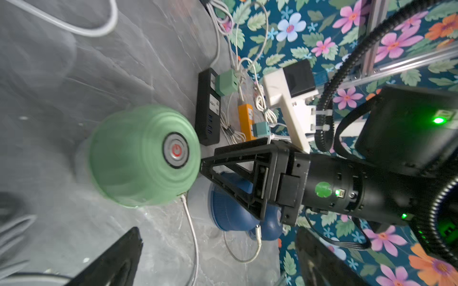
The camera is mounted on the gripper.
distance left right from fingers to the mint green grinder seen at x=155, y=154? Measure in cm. Left by 5.0 centimetres.
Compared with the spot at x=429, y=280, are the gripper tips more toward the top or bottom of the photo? Top.
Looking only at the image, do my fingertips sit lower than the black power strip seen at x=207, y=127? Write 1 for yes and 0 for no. 1.
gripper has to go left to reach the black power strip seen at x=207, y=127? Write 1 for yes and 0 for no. 1
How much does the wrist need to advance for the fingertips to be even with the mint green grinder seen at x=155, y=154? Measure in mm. 42 millimetres.
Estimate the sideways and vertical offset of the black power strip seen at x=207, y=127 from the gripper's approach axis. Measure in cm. Left by 2.7 centimetres, then down by 2.6 centimetres.
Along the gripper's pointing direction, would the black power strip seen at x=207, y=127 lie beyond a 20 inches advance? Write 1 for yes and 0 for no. 0
